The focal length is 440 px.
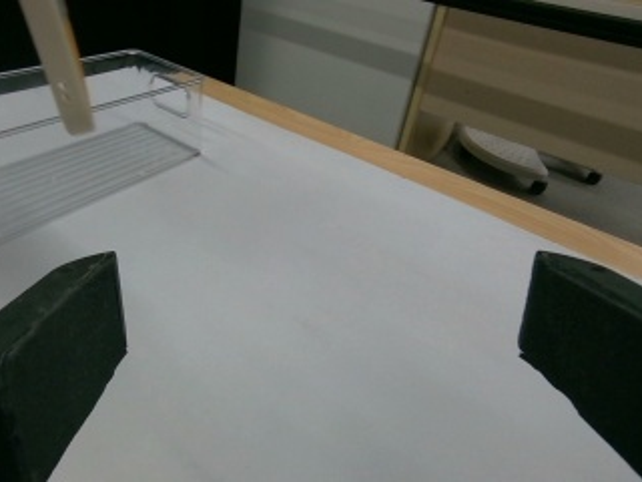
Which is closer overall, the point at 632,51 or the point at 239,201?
the point at 239,201

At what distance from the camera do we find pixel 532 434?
23.2cm

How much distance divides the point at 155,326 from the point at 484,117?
1.393m

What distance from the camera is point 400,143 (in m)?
1.574

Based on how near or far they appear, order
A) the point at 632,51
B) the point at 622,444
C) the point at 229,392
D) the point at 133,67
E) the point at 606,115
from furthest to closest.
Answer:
1. the point at 606,115
2. the point at 632,51
3. the point at 133,67
4. the point at 229,392
5. the point at 622,444

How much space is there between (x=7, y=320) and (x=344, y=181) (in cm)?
36.3

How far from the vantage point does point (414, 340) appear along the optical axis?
0.270 m

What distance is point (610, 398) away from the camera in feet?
0.260

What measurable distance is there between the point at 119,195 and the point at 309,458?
251 mm

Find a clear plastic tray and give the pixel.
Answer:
(21, 189)

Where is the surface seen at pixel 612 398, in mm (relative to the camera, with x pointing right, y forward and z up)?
(50, 79, -27)

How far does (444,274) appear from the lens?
326mm

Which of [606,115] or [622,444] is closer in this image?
[622,444]

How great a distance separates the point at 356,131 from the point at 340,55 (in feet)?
0.892

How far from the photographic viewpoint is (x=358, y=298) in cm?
29.1

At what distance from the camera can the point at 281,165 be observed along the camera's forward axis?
0.420 metres

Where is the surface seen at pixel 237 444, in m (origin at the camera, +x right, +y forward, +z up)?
(-0.039, 0.199, -0.095)

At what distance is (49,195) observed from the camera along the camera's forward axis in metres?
0.320
